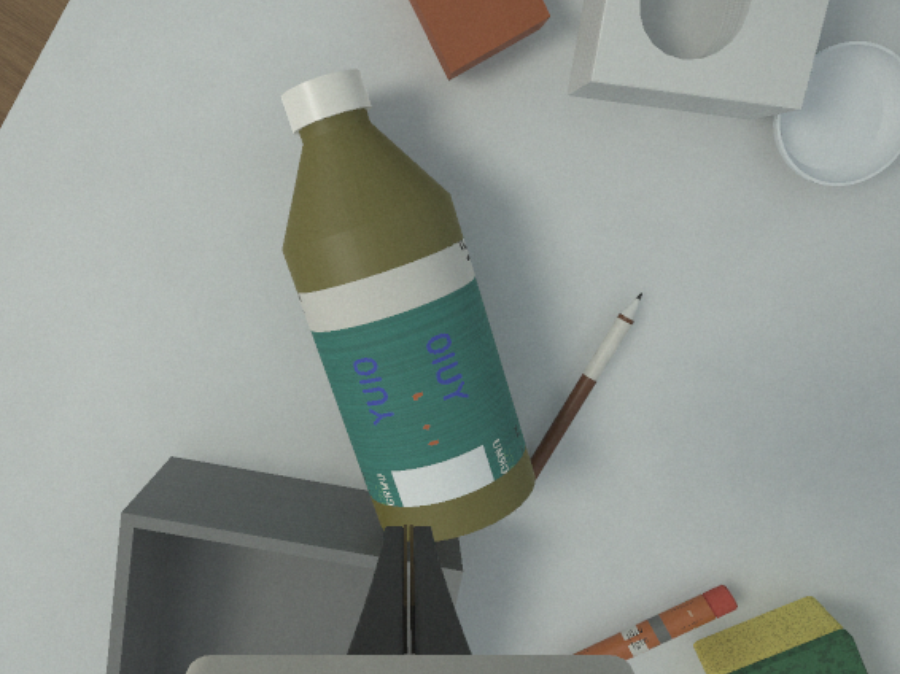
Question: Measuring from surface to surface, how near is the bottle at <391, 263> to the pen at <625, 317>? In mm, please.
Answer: 14 millimeters

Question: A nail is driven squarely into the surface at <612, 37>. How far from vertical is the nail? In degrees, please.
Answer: 0 deg

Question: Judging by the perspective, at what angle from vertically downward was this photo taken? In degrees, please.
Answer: 13 deg

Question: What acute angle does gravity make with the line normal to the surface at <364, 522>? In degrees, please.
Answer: 90 deg

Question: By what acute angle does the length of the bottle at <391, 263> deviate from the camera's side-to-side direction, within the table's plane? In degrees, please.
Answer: 73 deg

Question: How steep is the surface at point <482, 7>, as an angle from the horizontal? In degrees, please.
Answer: 0 deg

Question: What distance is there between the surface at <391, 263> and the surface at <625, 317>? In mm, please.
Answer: 117 millimeters

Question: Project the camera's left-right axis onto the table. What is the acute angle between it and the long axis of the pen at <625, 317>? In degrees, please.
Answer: 61 deg

